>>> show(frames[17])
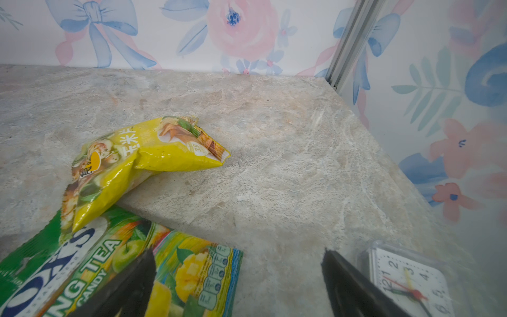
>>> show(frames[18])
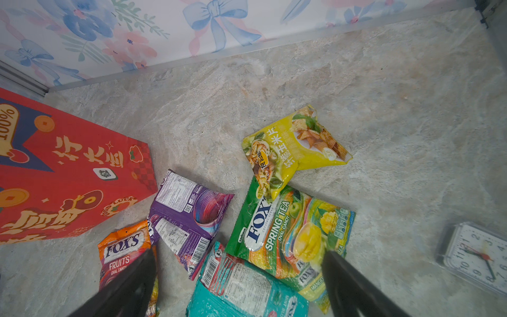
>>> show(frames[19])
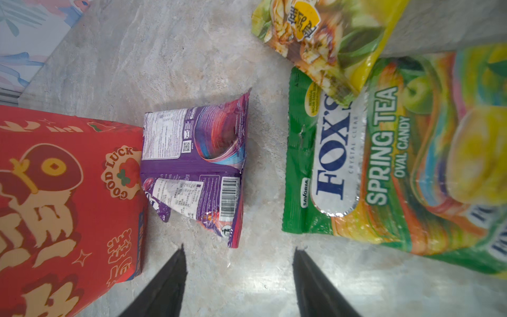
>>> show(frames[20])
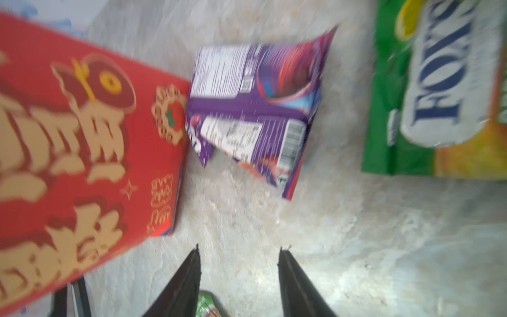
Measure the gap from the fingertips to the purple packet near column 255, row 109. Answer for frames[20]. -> 11.3 centimeters, roughly.
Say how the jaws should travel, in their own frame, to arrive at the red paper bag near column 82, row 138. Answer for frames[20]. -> Estimate: 10.3 centimeters to the left, 4.6 centimeters up and 5.1 centimeters forward.
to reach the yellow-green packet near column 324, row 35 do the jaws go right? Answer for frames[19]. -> Yes
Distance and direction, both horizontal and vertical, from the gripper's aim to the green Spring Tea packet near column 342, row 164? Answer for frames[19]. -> The move is 7.5 centimeters to the right and 2.7 centimeters up.
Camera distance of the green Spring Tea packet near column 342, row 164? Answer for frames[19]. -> 12.6 centimeters from the camera.
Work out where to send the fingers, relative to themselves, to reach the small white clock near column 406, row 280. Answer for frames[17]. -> That's 13.1 centimeters to the right, 5.3 centimeters down and 2.0 centimeters forward.
